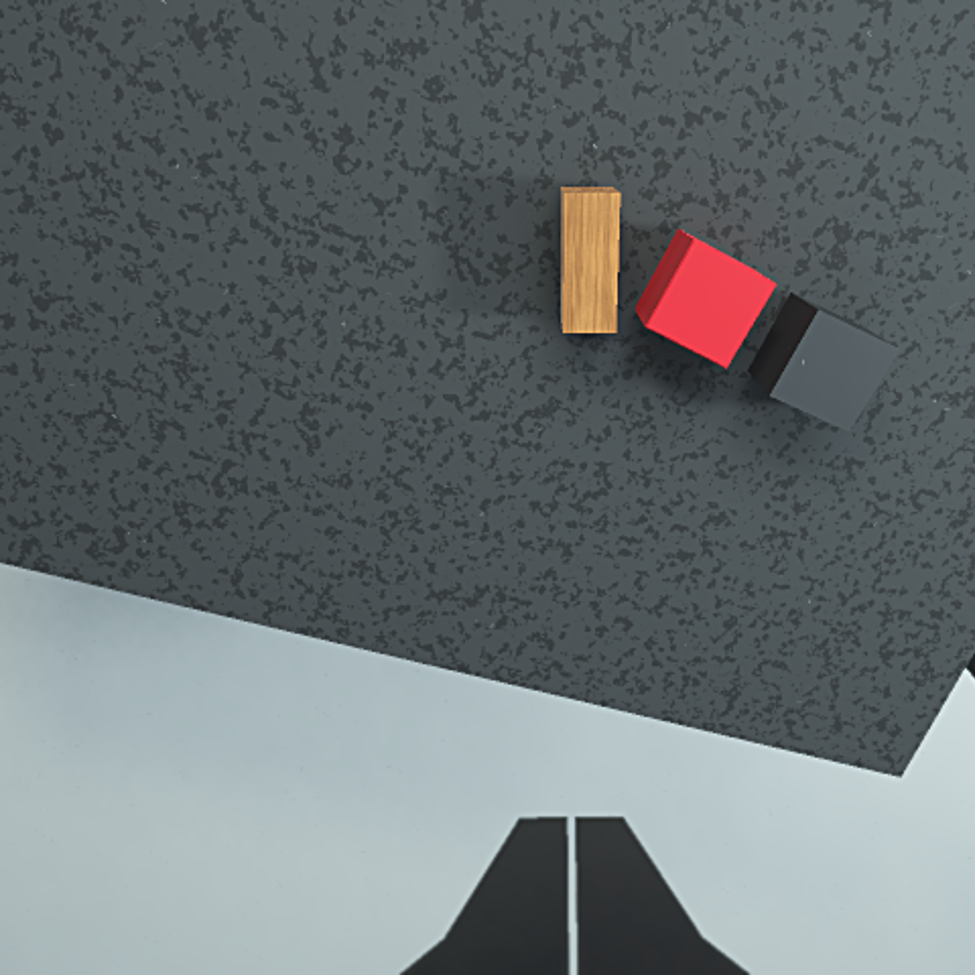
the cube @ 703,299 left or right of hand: right
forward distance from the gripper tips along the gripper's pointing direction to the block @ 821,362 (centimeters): 25.1
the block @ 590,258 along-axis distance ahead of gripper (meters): 0.255
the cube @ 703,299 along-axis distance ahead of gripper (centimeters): 24.9
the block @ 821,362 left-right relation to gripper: right
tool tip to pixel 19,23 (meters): 0.364
